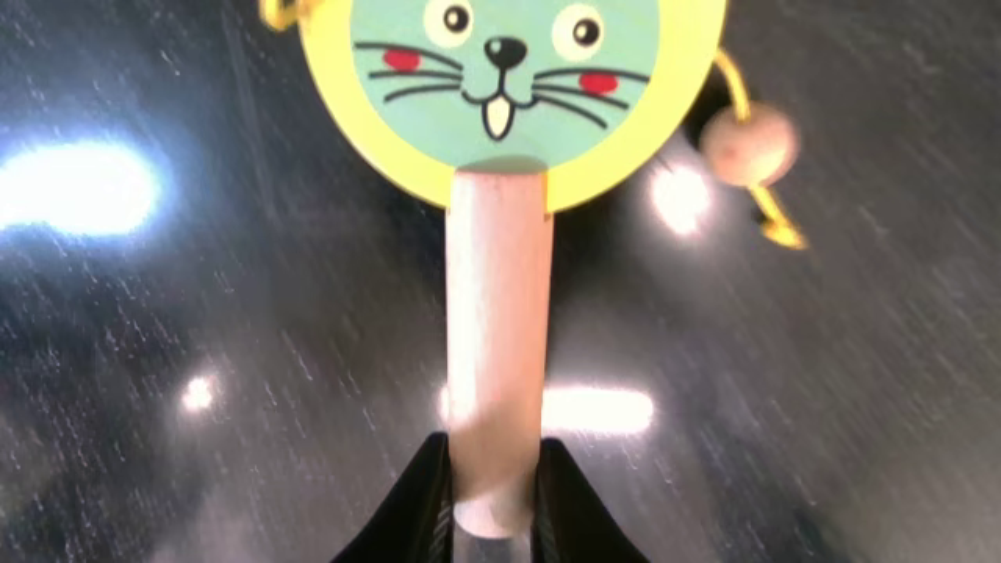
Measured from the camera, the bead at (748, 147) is 7.4 cm away.
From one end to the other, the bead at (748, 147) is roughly 1.4 cm.
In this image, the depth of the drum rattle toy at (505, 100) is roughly 6.6 cm.
